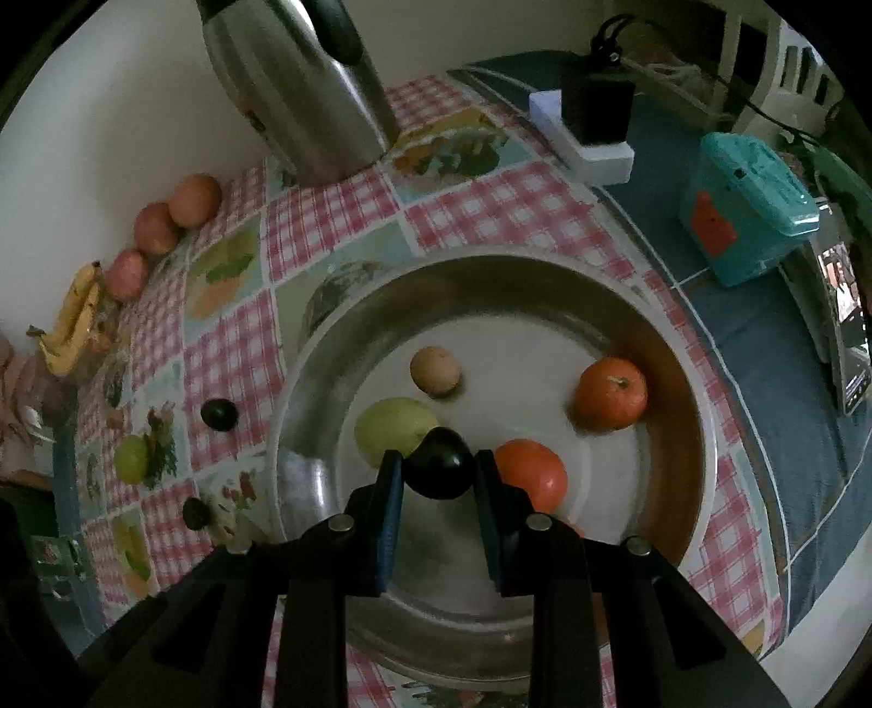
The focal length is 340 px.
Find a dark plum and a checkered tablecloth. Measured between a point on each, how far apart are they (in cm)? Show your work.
Dark plum: at (440, 470), depth ~ 11.3 cm
Checkered tablecloth: at (338, 202), depth ~ 25.6 cm
Offset in the image plane ~ 20.2 cm
Depth offset = 25.6 - 11.3 = 14.3 cm
Straight-line distance = sqrt(offset in the image plane**2 + depth offset**2) = sqrt(20.2**2 + 14.3**2) = 24.7 cm
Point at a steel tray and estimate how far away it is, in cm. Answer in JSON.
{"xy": [676, 382], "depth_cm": 13.3}
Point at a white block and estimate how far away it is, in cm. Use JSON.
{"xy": [589, 147], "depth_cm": 18.3}
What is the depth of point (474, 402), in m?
0.183
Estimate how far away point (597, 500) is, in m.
0.152
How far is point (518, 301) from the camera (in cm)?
18.3
